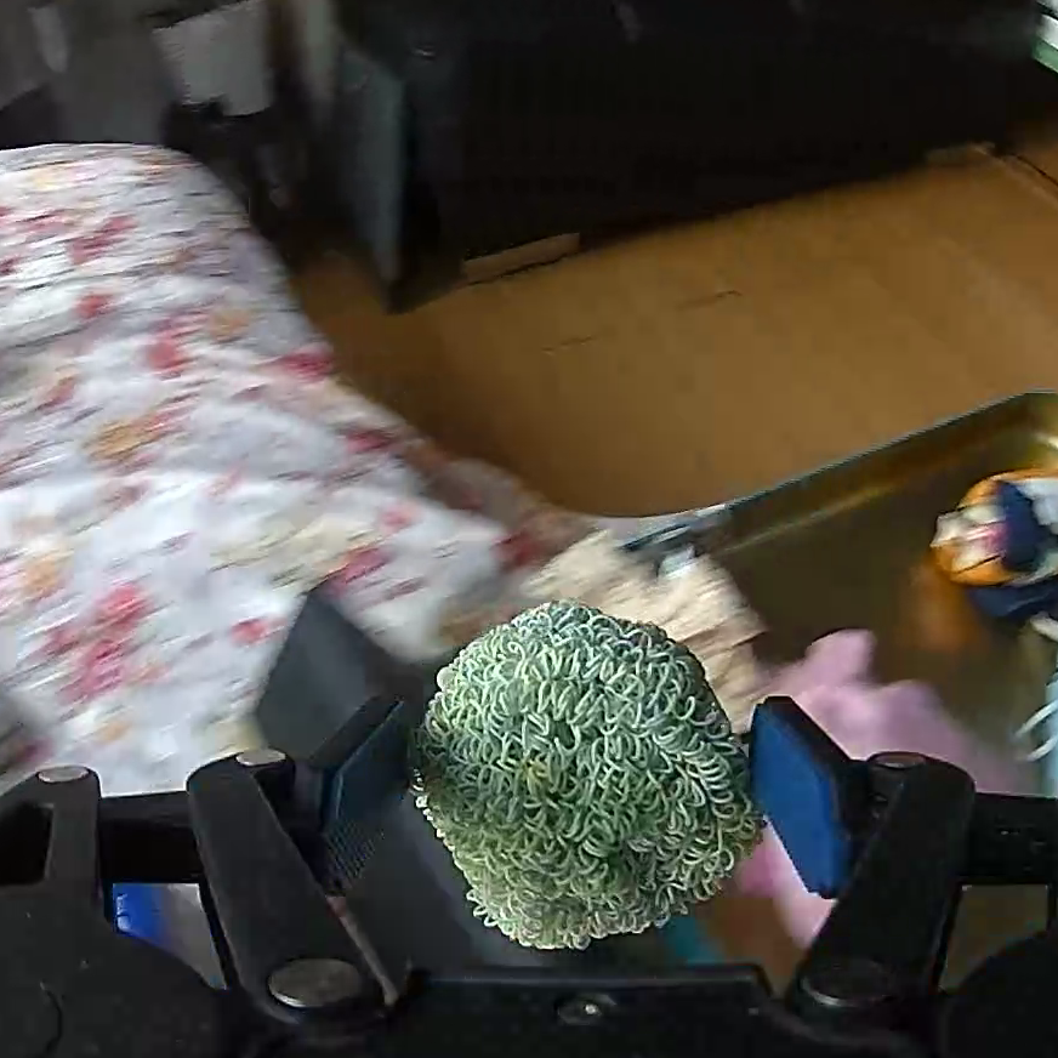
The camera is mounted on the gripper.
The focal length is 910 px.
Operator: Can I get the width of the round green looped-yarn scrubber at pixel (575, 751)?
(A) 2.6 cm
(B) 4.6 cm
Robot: (B) 4.6 cm
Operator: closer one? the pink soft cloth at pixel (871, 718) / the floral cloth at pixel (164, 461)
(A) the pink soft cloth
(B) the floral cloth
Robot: (A) the pink soft cloth
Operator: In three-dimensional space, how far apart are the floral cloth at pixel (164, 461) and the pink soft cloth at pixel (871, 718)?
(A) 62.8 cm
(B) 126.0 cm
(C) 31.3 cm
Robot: (C) 31.3 cm
